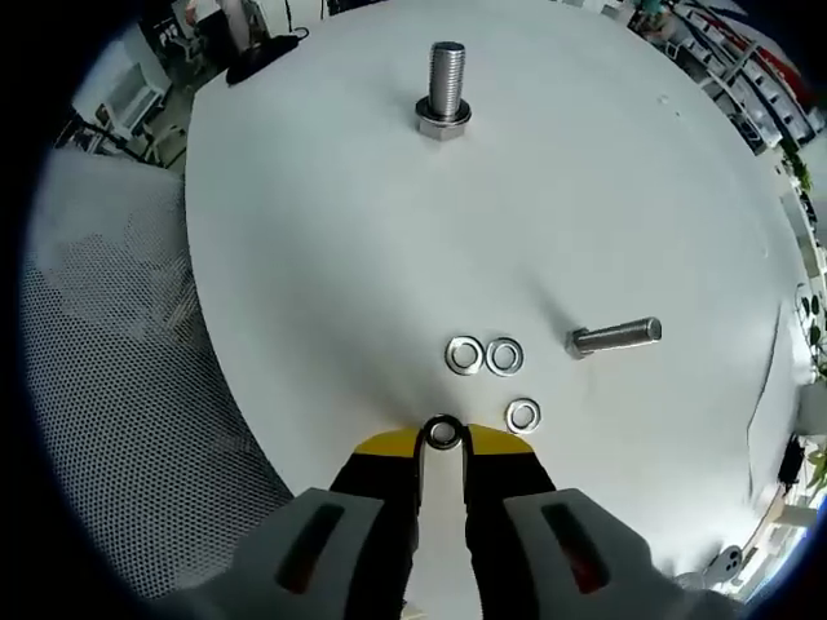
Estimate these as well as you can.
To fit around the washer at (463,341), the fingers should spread 2 cm.
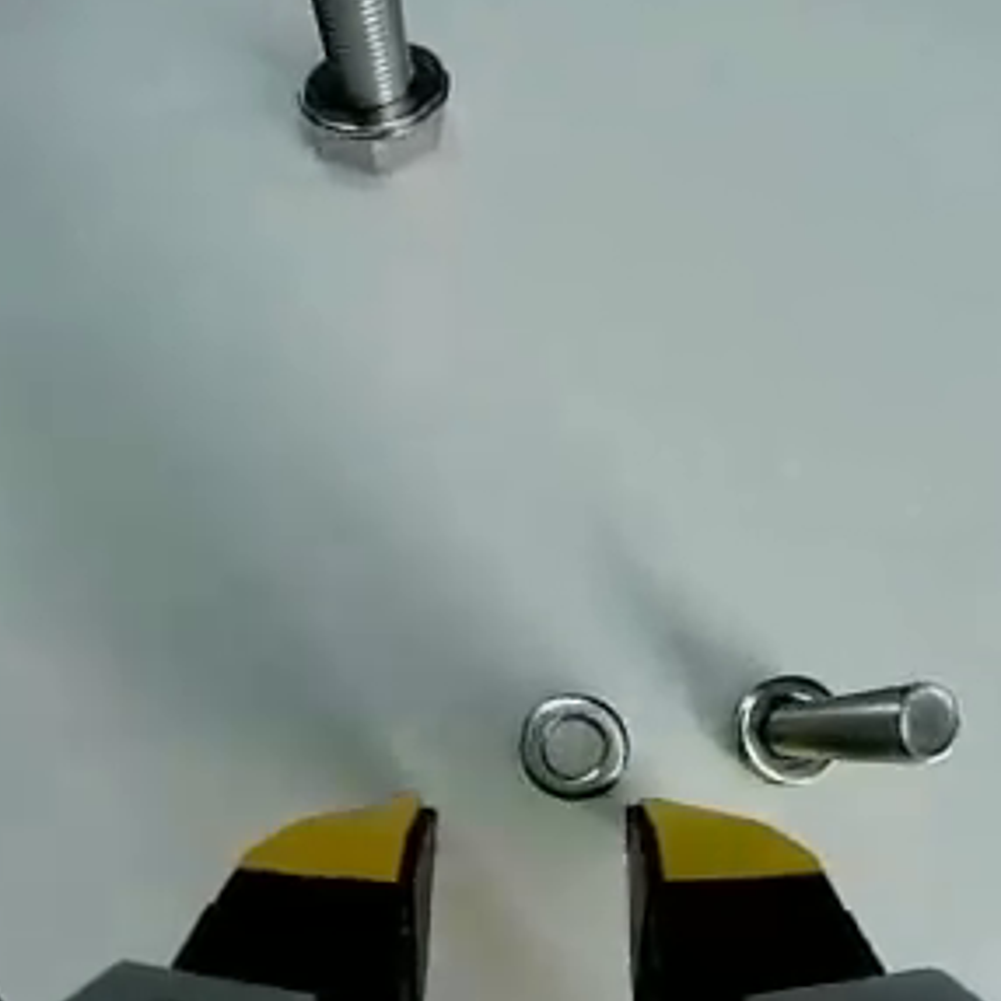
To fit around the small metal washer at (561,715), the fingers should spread 2 cm.
